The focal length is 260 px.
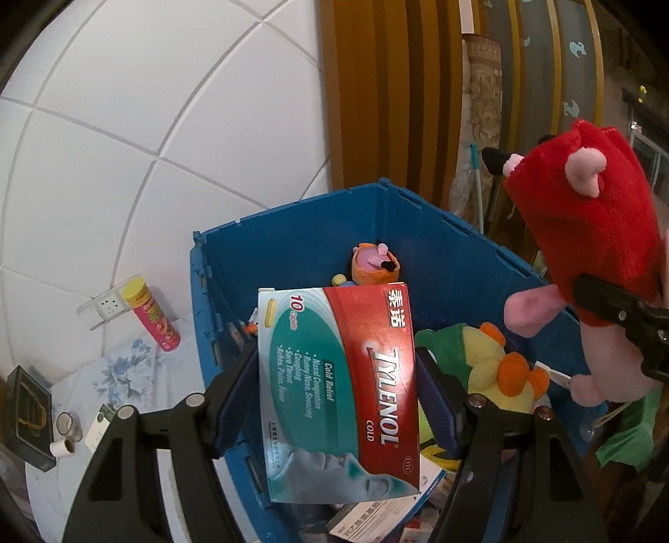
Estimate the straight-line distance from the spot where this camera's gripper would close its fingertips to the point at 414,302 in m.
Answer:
0.436

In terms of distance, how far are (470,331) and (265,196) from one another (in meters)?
0.594

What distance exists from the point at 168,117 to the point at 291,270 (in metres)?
0.463

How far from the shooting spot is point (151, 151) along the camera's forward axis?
415mm

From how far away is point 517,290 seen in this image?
0.297 metres

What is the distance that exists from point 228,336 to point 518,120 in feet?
4.518

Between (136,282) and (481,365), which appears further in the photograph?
(136,282)

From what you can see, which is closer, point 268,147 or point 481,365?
point 481,365

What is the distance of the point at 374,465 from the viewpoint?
85 millimetres

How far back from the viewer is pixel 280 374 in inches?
4.00

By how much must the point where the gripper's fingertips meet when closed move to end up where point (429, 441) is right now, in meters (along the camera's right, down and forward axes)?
(0.123, 0.168, 0.138)

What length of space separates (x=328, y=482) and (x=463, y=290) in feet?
1.279

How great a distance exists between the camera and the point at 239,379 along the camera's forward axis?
8.6cm

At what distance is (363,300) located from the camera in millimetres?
111

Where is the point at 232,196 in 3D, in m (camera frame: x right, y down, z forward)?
(-0.259, -0.225, 0.602)

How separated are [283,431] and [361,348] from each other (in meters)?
0.048

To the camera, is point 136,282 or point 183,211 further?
point 183,211

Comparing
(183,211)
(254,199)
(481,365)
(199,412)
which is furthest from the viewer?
(254,199)

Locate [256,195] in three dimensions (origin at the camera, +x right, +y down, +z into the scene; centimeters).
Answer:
(-20.4, -23.5, 64.1)

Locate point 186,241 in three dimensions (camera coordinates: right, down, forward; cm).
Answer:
(-38.4, -10.9, 59.0)

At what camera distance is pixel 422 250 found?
1.514ft

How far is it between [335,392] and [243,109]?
0.636m

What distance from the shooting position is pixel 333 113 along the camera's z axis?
21.14 inches

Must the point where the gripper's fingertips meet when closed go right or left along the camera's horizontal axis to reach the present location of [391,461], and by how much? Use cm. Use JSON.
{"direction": "right", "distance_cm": 2.4}

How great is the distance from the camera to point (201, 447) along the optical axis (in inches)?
2.11

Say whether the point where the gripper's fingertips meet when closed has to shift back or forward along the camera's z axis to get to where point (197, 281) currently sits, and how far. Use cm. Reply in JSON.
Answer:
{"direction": "forward", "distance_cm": 18.0}

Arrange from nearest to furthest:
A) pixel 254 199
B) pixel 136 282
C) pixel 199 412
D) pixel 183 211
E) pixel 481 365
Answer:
pixel 199 412 → pixel 481 365 → pixel 136 282 → pixel 183 211 → pixel 254 199
